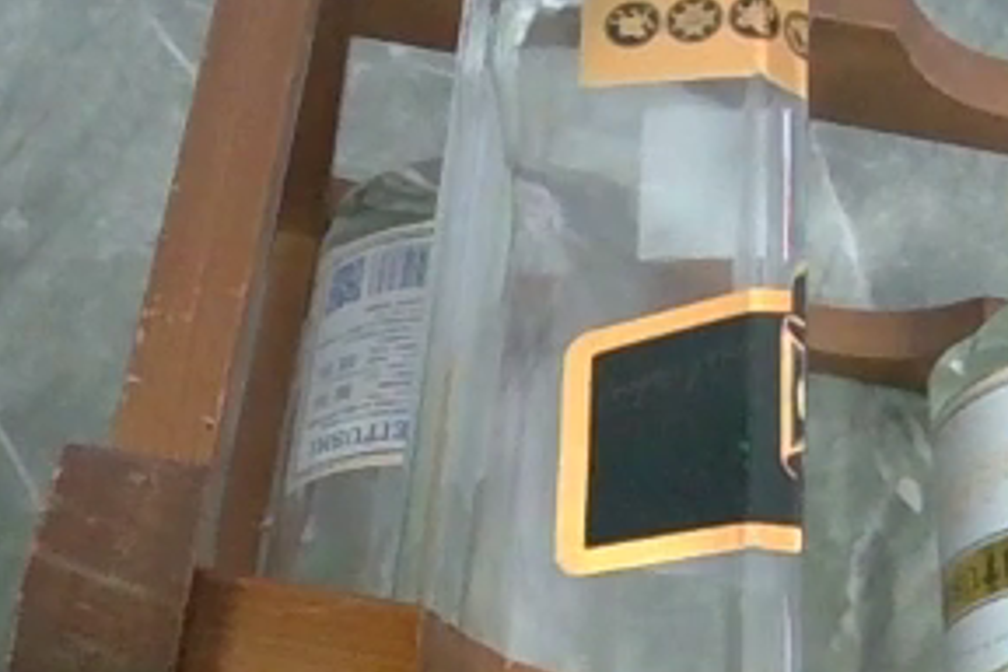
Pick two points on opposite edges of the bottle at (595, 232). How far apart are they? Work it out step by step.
Real size ≈ 5.7 cm
Edge pixels: (440, 230), (797, 235)
Apparent size = √((797 − 440)² + (235 − 230)²) = 357 px
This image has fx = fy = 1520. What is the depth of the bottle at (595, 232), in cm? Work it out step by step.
Depth = focal length × real size / apparent size = 1520 × 5.7 / 357 = 24.3 cm
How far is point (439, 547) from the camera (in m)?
0.229
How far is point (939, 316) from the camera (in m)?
0.451
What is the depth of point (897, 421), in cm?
45.4
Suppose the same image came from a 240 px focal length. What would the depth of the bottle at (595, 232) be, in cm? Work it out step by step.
Depth = focal length × real size / apparent size = 240 × 5.7 / 357 = 3.8 cm
